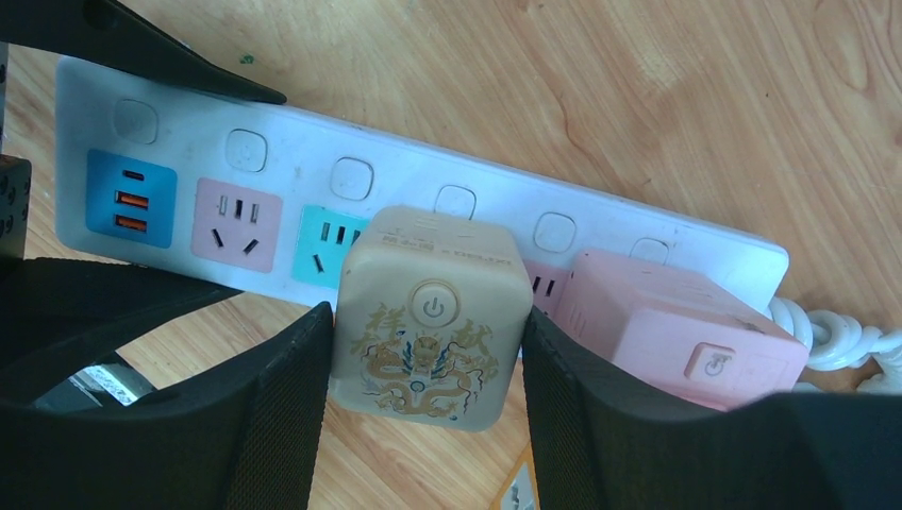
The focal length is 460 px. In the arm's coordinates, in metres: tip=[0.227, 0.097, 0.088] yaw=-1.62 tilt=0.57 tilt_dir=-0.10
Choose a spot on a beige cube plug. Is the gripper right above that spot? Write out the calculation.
Beige cube plug: pixel (433, 307)
Going straight down, the gripper lands at: (428, 312)
Error right in the picture ≈ 0.002 m
Error up in the picture ≈ 0.009 m
Picture right, in the arm's axes = (cos(yaw), sin(yaw)) = (cos(-1.62), sin(-1.62)) = (-0.049, -0.999)
Picture up, in the arm's axes = (-sin(yaw), cos(yaw)) = (0.999, -0.049)
Move = error right × picture right + error up × picture up = 0.002 × (-0.049, -0.999) + 0.009 × (0.999, -0.049) = (0.009, -0.002) m
Target = tip + move = (0.227, 0.097) + (0.009, -0.002) = (0.236, 0.095) m
Distance to move = √(0.009² + (-0.002)²) = 0.009 m
Lined up (within 0.02 m)? 0.009 < 0.02, so yes
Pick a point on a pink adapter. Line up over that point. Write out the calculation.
Pink adapter: pixel (644, 312)
Going straight down, the gripper lands at: (428, 312)
Error right in the picture ≈ 0.064 m
Error up in the picture ≈ 0.005 m
Picture right, in the arm's axes = (cos(yaw), sin(yaw)) = (cos(-1.62), sin(-1.62)) = (-0.049, -0.999)
Picture up, in the arm's axes = (-sin(yaw), cos(yaw)) = (0.999, -0.049)
Move = error right × picture right + error up × picture up = 0.064 × (-0.049, -0.999) + 0.005 × (0.999, -0.049) = (0.002, -0.064) m
Target = tip + move = (0.227, 0.097) + (0.002, -0.064) = (0.229, 0.033) m
Distance to move = √(0.002² + (-0.064)²) = 0.064 m
Lined up before moving (within 0.02 m)? 0.064 ≥ 0.02, so no
